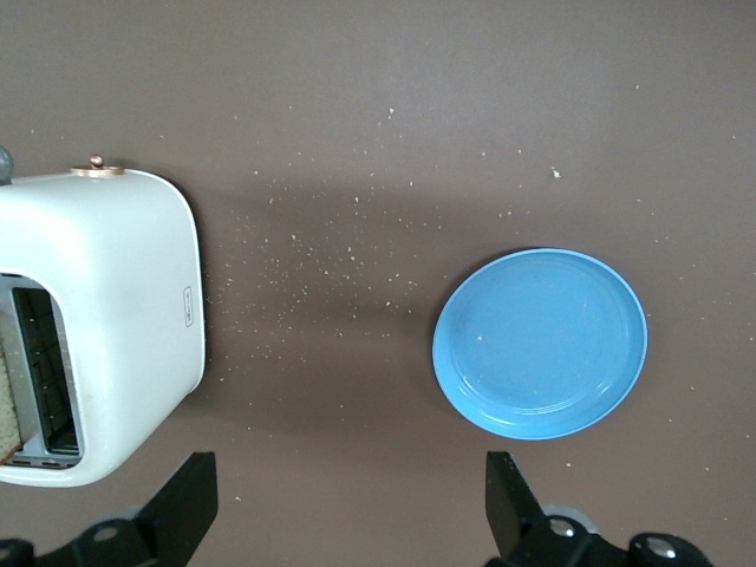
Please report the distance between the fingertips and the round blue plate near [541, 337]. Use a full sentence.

Right now, the round blue plate near [541, 337] is 326 millimeters from the gripper tips.

